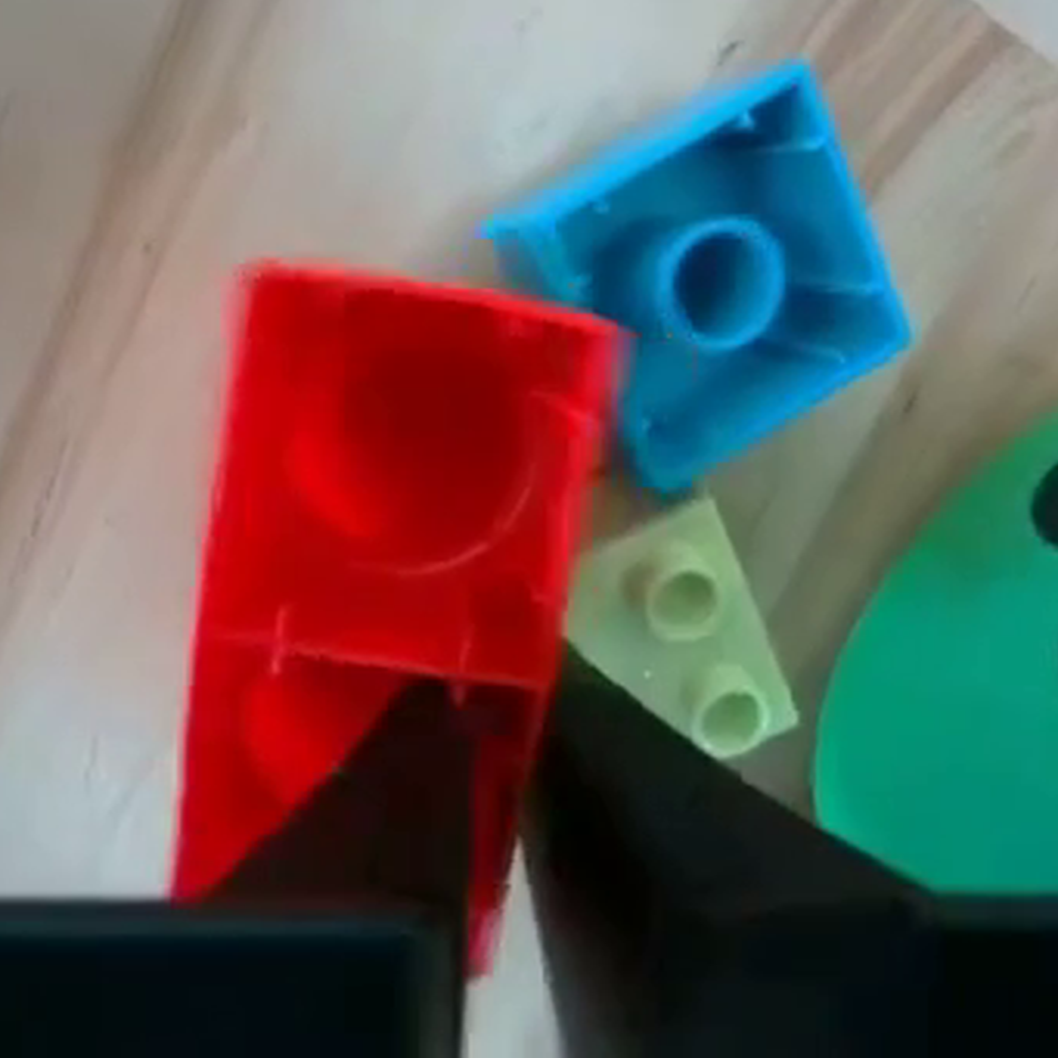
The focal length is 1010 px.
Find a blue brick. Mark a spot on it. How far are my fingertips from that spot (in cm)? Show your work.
Where the fingertips would meet: pixel (495, 685), depth: about 11.0 cm
Blue brick: pixel (699, 237), depth: about 9.6 cm
Ahead = object depth - fingertip depth = 9.6 - 11.0 = -1.4 cm
Right of the fingertips: about 1.8 cm
Down from the fingertips: about -4.5 cm
Straight-line distance = sqrt(ahead^2 + right^2 + down^2) = sqrt((-1.4)^2 + 1.8^2 + (-4.5)^2) = 5.0 cm
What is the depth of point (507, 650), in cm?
8.8
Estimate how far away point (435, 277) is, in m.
0.109
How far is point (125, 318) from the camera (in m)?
0.105
